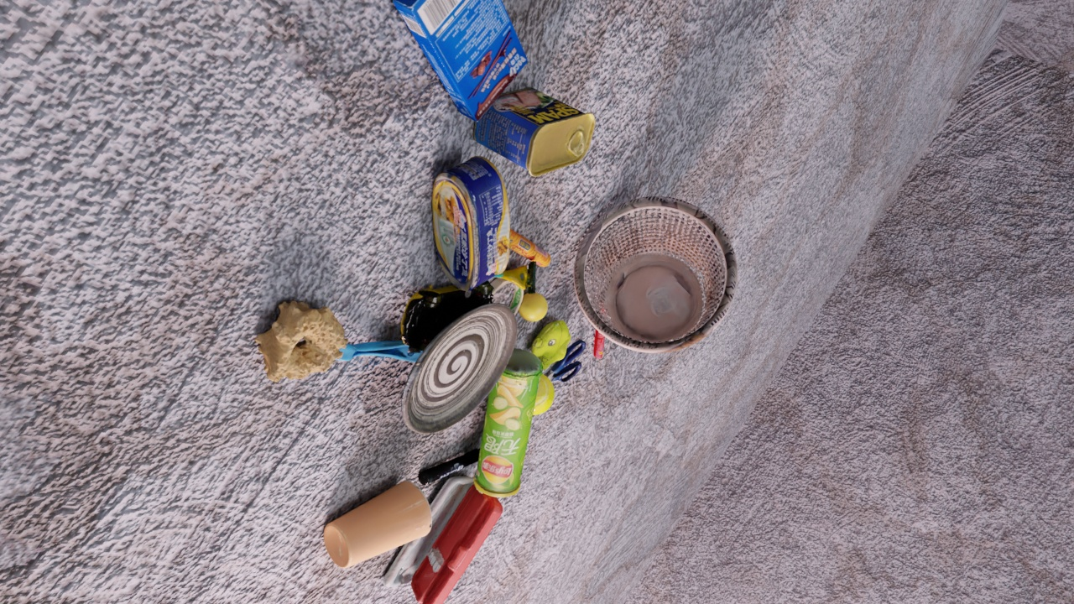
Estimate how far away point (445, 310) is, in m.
0.87
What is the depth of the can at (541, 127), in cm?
80.4
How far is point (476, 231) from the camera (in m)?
0.79
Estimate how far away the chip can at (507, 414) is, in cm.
110.6
